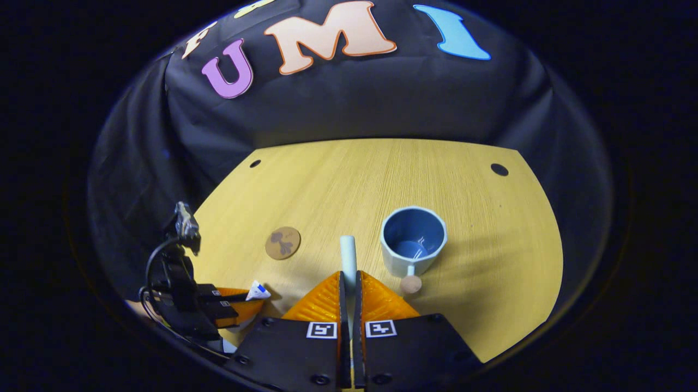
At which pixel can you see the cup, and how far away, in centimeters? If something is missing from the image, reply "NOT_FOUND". column 413, row 242, 25.3 centimeters
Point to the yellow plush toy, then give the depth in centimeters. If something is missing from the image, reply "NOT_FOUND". NOT_FOUND
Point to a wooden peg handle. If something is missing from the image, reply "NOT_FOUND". column 409, row 285
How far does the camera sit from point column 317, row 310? The camera sees point column 317, row 310 at a depth of 8.3 centimeters.
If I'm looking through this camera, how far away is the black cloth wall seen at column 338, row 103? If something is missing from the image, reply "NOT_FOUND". In this image, the depth of the black cloth wall seen at column 338, row 103 is roughly 44.5 centimeters.
